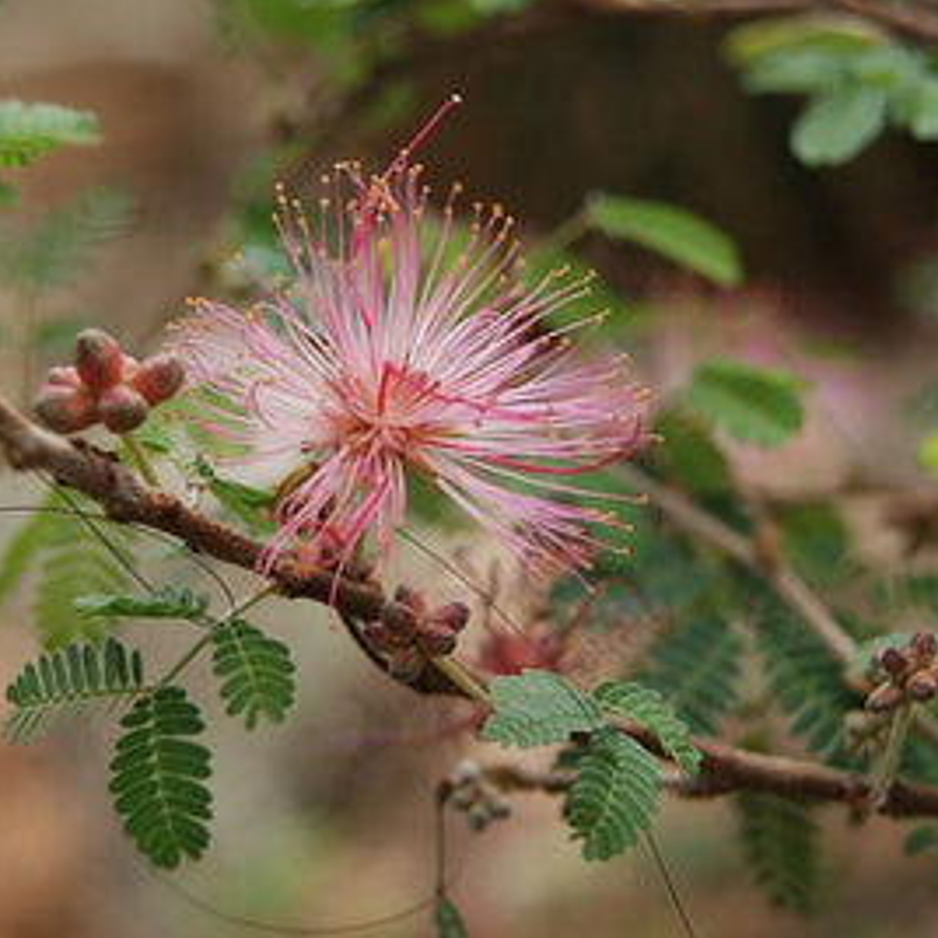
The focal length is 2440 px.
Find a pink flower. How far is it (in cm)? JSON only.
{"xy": [414, 376], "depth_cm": 23.3}
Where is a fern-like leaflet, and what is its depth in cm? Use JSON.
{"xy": [162, 778], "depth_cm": 22.5}
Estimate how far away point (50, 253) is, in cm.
32.0
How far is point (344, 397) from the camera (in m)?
0.233
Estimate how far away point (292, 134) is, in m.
0.342
